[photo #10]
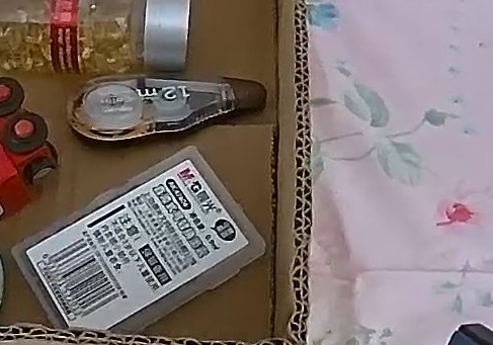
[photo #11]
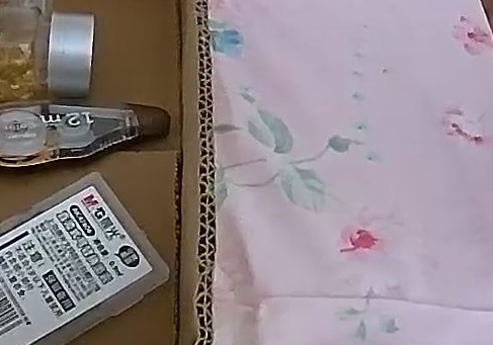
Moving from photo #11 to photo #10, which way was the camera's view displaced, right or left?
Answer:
left
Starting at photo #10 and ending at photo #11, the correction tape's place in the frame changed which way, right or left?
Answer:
left
